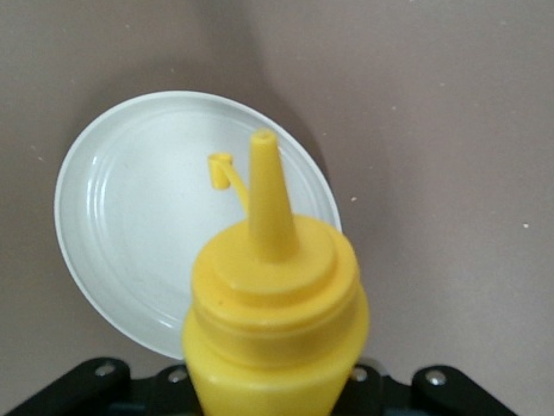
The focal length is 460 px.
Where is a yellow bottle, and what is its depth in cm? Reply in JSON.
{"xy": [274, 295], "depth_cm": 9.6}
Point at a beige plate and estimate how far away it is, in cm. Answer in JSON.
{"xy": [135, 205], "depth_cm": 32.2}
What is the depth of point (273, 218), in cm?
10.1
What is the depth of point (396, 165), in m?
0.303
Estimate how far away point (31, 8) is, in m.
0.290
